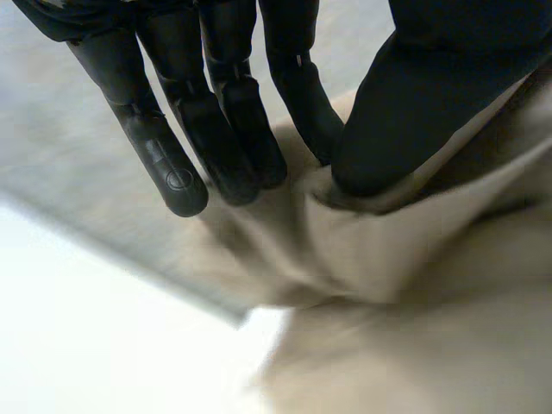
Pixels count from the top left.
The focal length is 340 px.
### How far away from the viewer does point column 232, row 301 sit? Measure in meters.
0.527 meters

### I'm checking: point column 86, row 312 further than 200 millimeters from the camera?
yes

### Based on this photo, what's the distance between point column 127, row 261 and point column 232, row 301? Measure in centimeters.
16.7 centimeters

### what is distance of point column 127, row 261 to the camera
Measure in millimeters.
490 millimeters

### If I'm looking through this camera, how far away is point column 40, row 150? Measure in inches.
17.7 inches

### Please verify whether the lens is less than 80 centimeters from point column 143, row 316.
yes

